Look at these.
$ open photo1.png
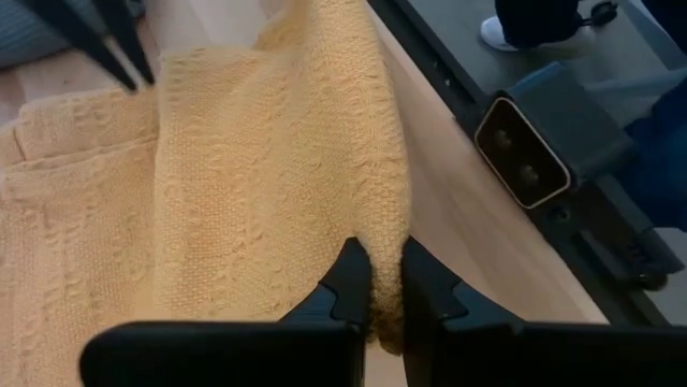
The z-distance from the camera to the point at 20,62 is 244mm.
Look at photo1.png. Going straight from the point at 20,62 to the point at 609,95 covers 1131mm.
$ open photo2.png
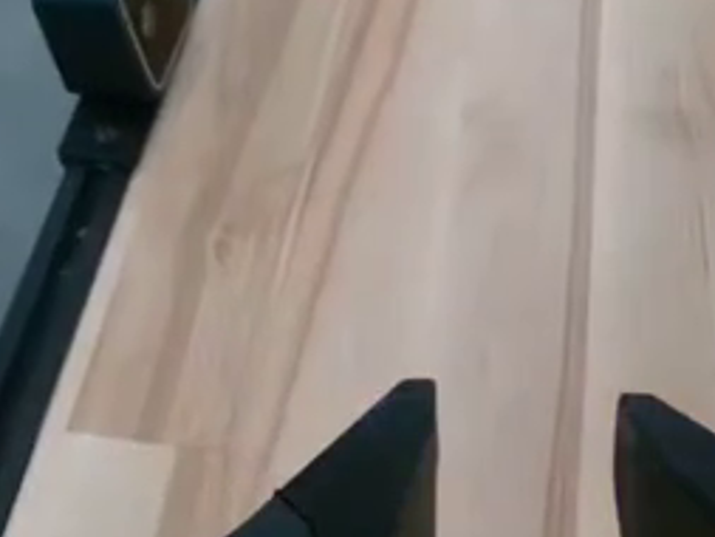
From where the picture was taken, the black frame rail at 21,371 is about 254mm away.
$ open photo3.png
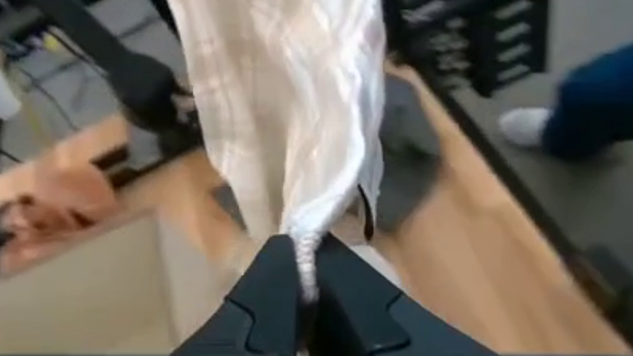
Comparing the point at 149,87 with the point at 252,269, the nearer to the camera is the point at 252,269.
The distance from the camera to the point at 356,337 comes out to 66mm.
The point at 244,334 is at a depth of 63mm.
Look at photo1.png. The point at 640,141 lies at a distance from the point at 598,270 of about 427mm.
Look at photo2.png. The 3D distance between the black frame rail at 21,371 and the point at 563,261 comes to 155mm.
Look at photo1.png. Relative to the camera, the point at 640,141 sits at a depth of 464mm.
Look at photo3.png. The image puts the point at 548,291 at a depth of 542mm.
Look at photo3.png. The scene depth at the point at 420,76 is 750mm.
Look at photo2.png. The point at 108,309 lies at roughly 262mm from the camera.
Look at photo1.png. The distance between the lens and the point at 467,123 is 189mm.
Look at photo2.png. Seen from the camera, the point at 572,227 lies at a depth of 274mm.
